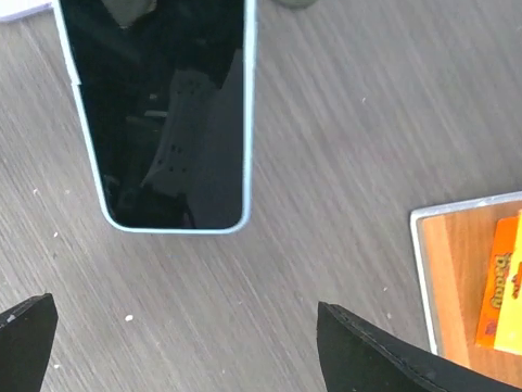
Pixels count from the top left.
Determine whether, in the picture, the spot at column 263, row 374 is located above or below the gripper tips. In the picture, the spot at column 263, row 374 is below the gripper tips.
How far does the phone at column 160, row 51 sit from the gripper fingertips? Around 99 mm to the phone at column 160, row 51.
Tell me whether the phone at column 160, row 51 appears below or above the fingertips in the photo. In the photo, the phone at column 160, row 51 is above the fingertips.
